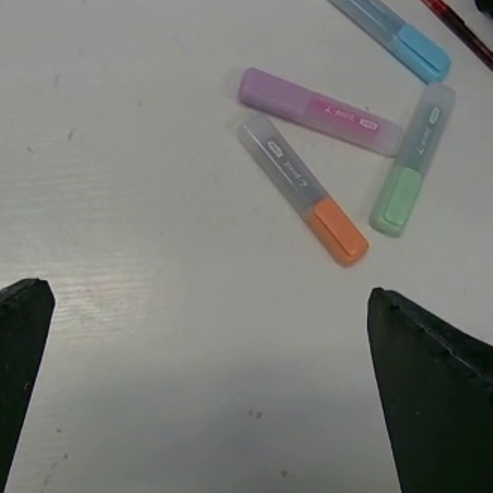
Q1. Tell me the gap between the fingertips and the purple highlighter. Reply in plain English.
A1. The purple highlighter is located 27.2 centimeters from the end effector's fingertips.

